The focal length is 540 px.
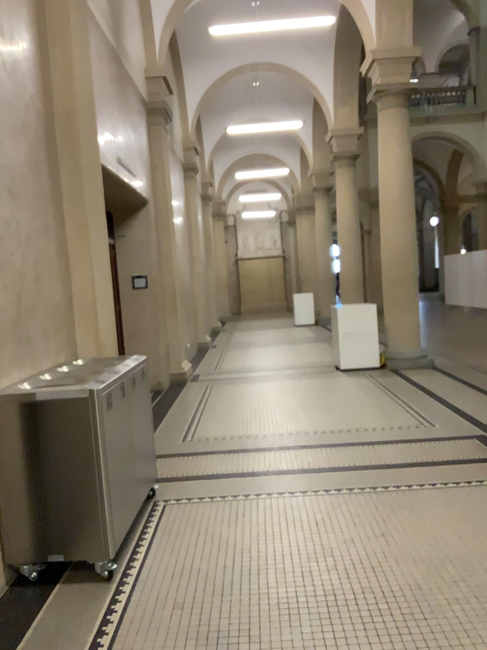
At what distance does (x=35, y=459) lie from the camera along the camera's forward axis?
2779 millimetres

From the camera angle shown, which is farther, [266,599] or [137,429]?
[137,429]

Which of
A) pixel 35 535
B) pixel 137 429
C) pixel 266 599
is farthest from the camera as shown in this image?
pixel 137 429

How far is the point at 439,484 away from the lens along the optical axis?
3.69 m

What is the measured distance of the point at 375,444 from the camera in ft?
14.7

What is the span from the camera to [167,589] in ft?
8.79

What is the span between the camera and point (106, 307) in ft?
14.5

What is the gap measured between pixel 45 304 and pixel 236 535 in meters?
1.90

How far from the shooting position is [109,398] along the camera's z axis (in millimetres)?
2984

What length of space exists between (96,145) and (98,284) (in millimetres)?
1177

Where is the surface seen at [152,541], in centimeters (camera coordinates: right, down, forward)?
(-54, 126, 316)

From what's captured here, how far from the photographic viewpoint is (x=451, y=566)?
2.69 meters

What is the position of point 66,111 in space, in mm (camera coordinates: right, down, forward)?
(-1355, -1602, 4133)

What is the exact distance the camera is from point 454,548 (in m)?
2.85

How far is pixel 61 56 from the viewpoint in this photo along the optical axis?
13.4 ft

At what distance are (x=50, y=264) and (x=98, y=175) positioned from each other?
1.16 m

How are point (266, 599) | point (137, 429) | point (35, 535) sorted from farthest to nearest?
1. point (137, 429)
2. point (35, 535)
3. point (266, 599)

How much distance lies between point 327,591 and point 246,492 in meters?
1.29

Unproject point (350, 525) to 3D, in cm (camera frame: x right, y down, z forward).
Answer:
(62, 119, 319)

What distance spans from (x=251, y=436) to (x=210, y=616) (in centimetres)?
249

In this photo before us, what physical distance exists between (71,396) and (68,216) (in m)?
1.86

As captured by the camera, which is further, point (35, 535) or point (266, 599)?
point (35, 535)
